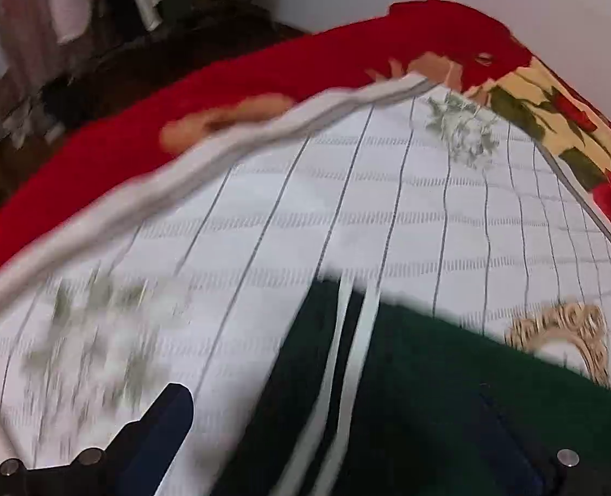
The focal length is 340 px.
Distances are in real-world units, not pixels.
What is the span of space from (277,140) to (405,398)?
0.272m

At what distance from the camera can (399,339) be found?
0.781ft

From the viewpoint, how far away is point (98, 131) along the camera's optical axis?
300 millimetres

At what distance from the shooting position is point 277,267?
26.0 cm

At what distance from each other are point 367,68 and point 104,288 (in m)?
0.453

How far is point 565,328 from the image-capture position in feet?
0.911

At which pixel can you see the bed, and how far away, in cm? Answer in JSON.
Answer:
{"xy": [270, 225], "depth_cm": 27.9}

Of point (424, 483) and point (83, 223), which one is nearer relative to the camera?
point (424, 483)

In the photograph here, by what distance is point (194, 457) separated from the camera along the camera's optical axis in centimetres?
17.7

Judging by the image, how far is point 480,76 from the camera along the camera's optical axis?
1.728ft

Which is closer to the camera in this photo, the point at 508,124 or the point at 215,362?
the point at 215,362

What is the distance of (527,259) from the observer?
1.025ft

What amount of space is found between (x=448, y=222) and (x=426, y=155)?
0.098 m

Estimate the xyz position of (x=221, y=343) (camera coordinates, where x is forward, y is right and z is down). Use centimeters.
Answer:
(22.2, -6.1, 6.7)

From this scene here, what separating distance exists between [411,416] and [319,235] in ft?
0.541

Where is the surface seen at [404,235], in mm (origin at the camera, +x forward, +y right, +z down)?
(297, 92, -13)

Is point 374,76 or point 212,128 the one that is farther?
point 374,76

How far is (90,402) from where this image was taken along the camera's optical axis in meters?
0.180
